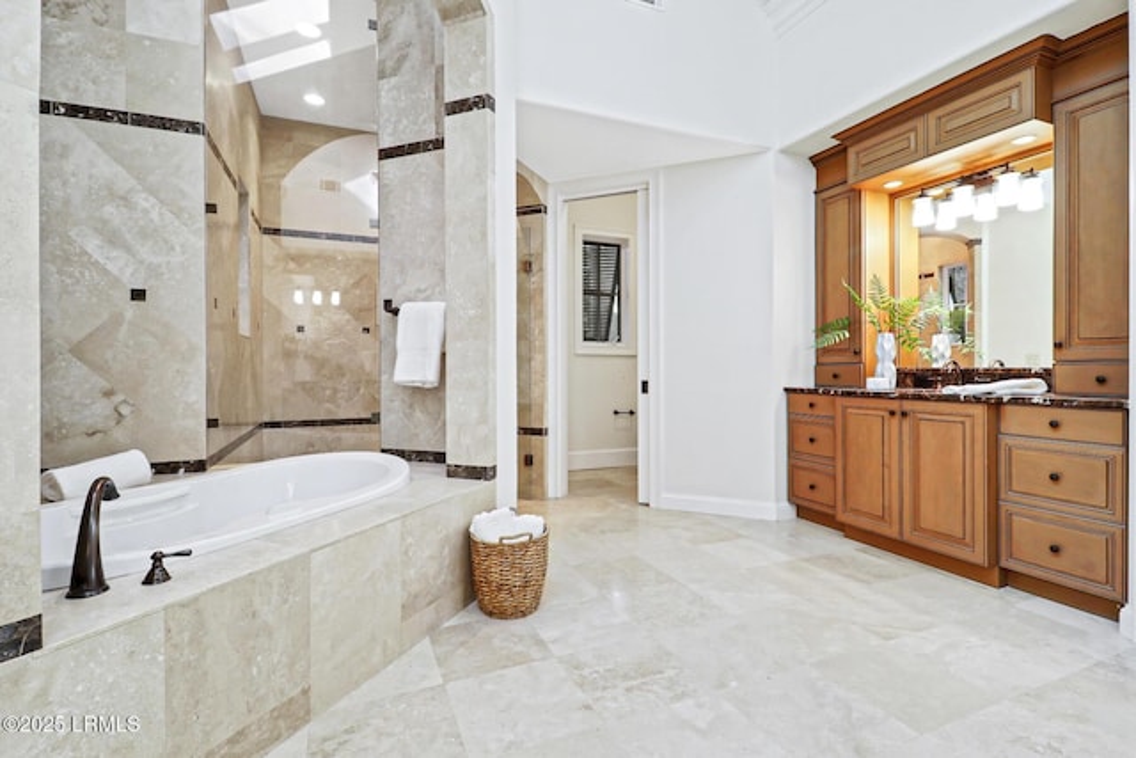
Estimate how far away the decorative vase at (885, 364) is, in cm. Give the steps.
Edge pixels: (889, 332), (889, 388)
Real size ~ 33.0 cm
Size in the image = 388 - 332 = 56 px
Focal length ~ 570 px
Depth = focal length * real size / size in the image = 570 * 33.0 / 56 = 335.9 cm
